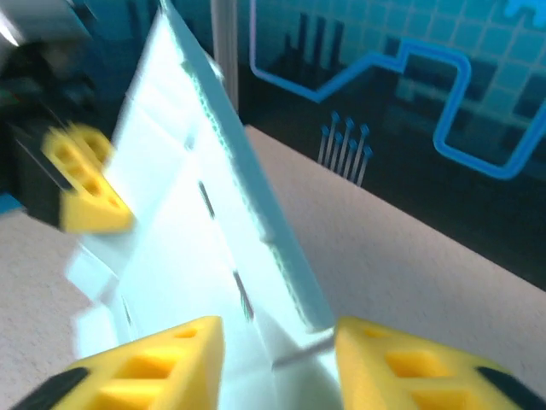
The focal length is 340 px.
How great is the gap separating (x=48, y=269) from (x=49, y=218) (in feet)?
1.29

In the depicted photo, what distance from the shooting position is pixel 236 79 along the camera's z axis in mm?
866

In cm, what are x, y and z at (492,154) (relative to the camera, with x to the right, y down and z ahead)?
(33.1, -8.2, 50.1)

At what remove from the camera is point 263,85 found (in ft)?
2.66

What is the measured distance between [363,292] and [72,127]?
17.26 inches

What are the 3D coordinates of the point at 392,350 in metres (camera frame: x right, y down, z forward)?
(0.025, 0.030, 0.070)

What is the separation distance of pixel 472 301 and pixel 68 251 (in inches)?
25.28

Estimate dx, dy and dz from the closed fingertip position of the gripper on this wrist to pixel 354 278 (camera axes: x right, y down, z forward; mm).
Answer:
(125, 76, 433)

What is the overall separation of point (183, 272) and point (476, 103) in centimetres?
50.8

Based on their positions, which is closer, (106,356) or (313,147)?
(106,356)

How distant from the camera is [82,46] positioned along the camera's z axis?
0.17 metres

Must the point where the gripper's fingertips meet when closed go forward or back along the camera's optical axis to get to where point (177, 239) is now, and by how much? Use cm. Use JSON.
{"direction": "forward", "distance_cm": 7.8}

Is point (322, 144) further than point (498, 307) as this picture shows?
Yes

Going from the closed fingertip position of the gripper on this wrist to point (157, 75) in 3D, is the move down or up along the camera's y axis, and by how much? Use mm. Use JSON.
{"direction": "up", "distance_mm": 94}

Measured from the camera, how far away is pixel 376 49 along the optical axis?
1.857 ft

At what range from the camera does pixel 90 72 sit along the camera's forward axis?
65.4 cm

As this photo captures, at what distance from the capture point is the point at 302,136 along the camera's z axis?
781 millimetres

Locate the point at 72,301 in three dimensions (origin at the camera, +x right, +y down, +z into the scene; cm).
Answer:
(-28.7, 13.2, 47.1)

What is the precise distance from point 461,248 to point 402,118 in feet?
0.83

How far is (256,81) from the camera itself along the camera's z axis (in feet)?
2.70

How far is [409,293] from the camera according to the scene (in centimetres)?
50.9

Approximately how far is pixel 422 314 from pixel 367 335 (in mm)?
464

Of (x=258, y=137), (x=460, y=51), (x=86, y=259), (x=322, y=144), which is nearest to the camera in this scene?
(x=86, y=259)

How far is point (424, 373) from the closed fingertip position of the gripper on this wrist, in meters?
0.04

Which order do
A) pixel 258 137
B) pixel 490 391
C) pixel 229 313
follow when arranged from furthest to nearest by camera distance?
pixel 258 137
pixel 229 313
pixel 490 391

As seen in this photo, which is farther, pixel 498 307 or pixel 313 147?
pixel 313 147

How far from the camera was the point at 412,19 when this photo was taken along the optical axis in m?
0.51
